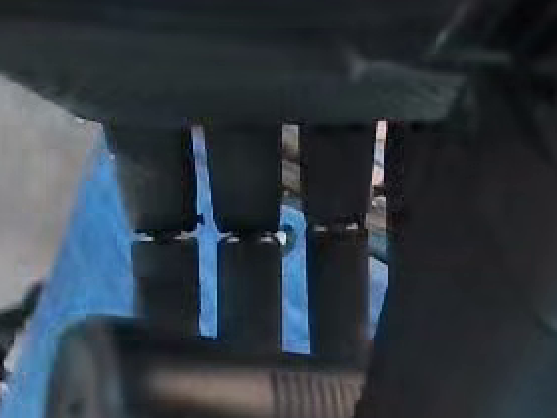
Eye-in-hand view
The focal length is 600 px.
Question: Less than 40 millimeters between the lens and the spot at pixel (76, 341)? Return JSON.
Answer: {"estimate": false}

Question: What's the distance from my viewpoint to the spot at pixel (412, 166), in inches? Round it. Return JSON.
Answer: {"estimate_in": 3}

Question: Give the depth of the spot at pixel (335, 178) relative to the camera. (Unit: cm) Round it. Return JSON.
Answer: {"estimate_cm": 14}

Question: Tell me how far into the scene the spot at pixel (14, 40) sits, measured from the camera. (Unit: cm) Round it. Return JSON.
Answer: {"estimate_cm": 6}

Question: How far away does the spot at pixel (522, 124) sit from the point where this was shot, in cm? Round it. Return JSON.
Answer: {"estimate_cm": 5}

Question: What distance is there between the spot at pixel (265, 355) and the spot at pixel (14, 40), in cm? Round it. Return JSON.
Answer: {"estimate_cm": 7}

